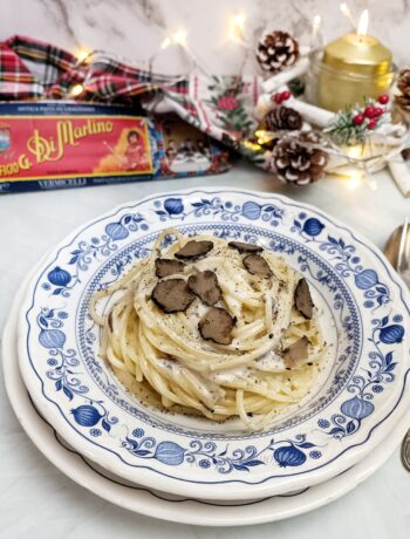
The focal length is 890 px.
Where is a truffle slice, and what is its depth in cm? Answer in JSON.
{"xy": [172, 295], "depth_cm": 57.4}
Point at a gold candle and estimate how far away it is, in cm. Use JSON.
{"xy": [354, 69], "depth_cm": 73.8}
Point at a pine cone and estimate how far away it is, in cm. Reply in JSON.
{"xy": [299, 159], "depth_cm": 71.2}
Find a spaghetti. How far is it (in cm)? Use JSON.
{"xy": [193, 353], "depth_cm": 55.9}
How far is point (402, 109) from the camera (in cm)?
76.0
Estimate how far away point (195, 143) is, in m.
0.769
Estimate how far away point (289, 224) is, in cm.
65.3
